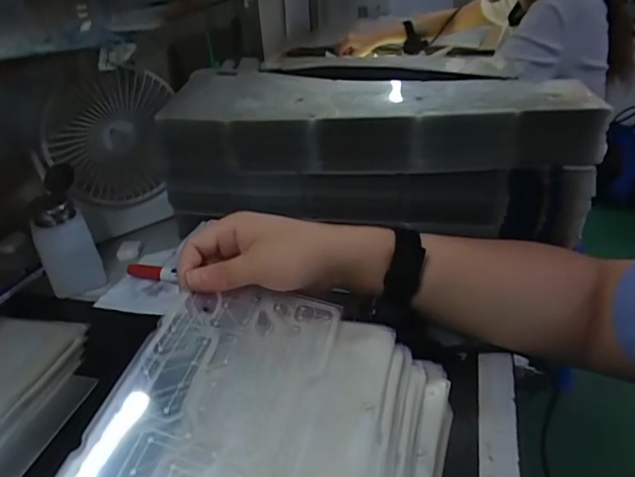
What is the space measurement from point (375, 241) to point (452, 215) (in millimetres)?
137

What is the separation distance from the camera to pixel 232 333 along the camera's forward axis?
1.166 feet

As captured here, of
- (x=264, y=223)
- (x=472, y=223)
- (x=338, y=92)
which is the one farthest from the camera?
(x=338, y=92)

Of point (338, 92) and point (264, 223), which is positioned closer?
point (264, 223)

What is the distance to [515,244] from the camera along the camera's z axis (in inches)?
16.35

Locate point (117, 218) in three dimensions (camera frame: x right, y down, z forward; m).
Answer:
(-0.253, -0.025, 0.618)

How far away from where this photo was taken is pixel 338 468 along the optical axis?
28.4 cm

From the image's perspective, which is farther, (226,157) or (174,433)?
(226,157)

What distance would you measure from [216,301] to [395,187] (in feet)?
0.724

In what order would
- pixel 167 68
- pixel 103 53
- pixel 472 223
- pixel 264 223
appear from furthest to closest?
pixel 167 68, pixel 472 223, pixel 103 53, pixel 264 223

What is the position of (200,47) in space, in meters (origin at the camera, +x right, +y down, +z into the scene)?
(-0.210, -0.342, 0.876)

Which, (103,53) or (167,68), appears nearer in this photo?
(103,53)

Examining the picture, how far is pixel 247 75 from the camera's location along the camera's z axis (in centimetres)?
57.4

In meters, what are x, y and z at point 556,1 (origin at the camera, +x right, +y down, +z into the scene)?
(0.464, -0.461, 0.948)

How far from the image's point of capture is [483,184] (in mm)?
468

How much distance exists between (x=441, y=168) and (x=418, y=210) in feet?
0.169

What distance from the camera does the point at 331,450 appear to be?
0.294 m

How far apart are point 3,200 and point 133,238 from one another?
19.8cm

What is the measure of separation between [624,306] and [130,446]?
1.157ft

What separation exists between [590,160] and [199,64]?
730mm

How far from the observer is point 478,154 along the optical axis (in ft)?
1.489

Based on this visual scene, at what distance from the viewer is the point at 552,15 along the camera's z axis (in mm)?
946

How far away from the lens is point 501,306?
1.279 ft
